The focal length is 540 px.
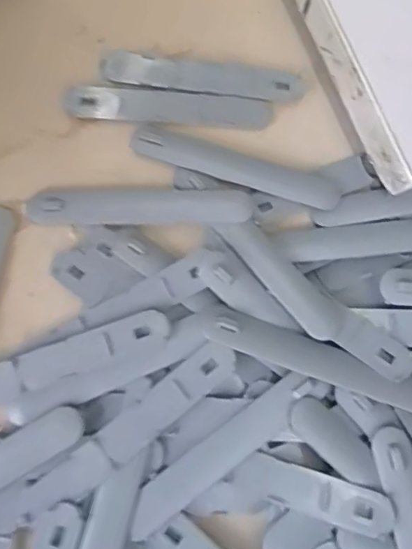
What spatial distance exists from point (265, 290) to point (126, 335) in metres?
0.06

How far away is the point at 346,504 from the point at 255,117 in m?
0.16

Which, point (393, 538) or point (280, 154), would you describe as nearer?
point (393, 538)

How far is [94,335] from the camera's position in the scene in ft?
0.73

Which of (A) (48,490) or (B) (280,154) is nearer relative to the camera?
(A) (48,490)

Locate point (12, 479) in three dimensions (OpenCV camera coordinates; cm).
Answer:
(-7.2, 7.4, 22.1)

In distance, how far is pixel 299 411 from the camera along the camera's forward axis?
22.4 cm

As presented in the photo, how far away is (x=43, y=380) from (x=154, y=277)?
0.189 feet

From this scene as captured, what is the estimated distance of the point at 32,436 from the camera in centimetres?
22.3

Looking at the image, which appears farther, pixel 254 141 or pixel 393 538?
pixel 254 141

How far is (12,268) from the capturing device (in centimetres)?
22.9

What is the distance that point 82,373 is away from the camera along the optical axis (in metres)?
0.22

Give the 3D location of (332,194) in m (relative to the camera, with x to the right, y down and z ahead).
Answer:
(0.056, -0.036, 0.240)

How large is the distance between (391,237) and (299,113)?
2.79 inches

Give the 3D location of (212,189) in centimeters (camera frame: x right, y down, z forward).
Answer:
(0.3, -3.8, 23.6)

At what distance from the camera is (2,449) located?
0.22 metres

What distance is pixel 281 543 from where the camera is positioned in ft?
0.73

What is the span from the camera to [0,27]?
0.779 feet

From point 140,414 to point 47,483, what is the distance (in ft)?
0.13

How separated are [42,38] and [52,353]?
0.465ft

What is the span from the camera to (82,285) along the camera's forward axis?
230 millimetres
